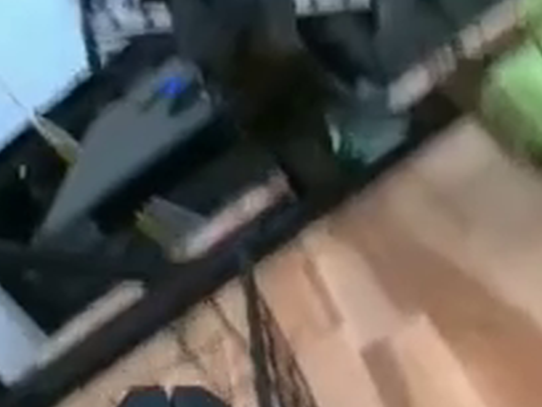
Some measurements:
Input: Which is the more distant of pixel (349, 121) and pixel (431, 381)? Answer in a sentence.
Output: Out of pixel (349, 121) and pixel (431, 381), the one further from the camera is pixel (349, 121).
Input: Could you estimate how far pixel (328, 222) is from the camera in centimeters? Answer in a sentence.
Output: The depth of pixel (328, 222) is 73.6cm.
Input: Estimate the distance between the camera and pixel (19, 184). (Unit: centimeters) Answer in a sentence.
Output: Measured from the camera, pixel (19, 184) is 354.8cm away.
Input: depth of pixel (487, 379)
(Unit: centimeters) Answer in a sentence.
Output: From the lens, pixel (487, 379) is about 44.4cm away.
Input: Judging from the image, how far is pixel (328, 222) from pixel (65, 113) in centimeters? Answer in a sentence.
Output: Measured point to point, pixel (328, 222) and pixel (65, 113) are 293.0cm apart.
Input: What distance is pixel (65, 113) from the camera at in centimeters? Answer in a sentence.
Output: From the lens, pixel (65, 113) is about 350.0cm away.
Input: Quick sanity check: pixel (43, 113) more than 200cm out from the camera? Reply YES or NO.
Output: YES.
Input: Estimate the true distance between pixel (487, 379) and pixel (19, 184). (Unit: centimeters) Answer in a sentence.
Output: The distance from pixel (487, 379) to pixel (19, 184) is 331.8cm.
